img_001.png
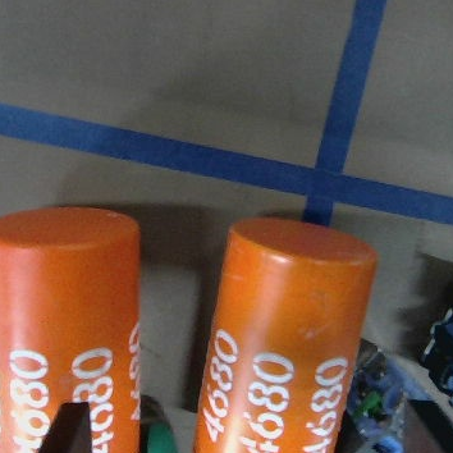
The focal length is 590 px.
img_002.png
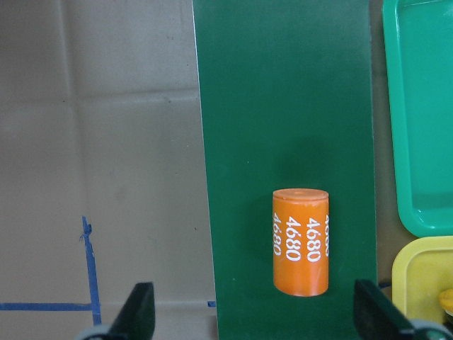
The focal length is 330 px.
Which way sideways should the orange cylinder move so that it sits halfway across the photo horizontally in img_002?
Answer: Left.
